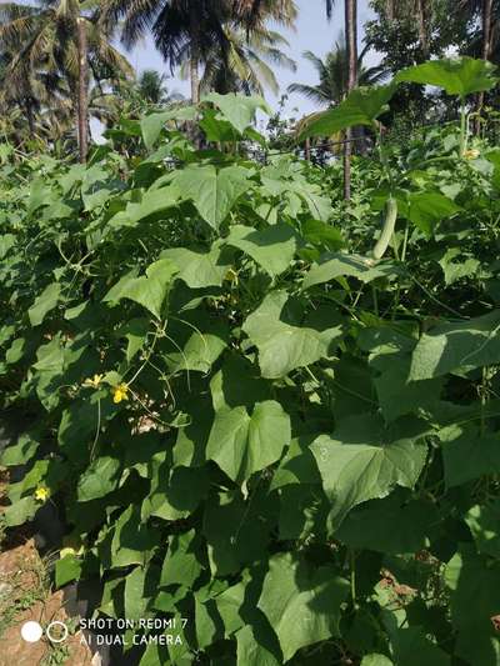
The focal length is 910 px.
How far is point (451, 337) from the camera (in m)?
1.85
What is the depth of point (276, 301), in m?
2.27
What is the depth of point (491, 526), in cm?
194.9
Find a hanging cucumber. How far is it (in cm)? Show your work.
Pixel: (386, 229)
Endpoints: (379, 258), (395, 199)
Apparent size = √((395 − 379)² + (258 − 199)²) = 61 px
Physical size ≈ 14.0 cm
Distance = focal length × physical size ÷ apparent size = 910 × 14.0 ÷ 61 = 208.9 cm
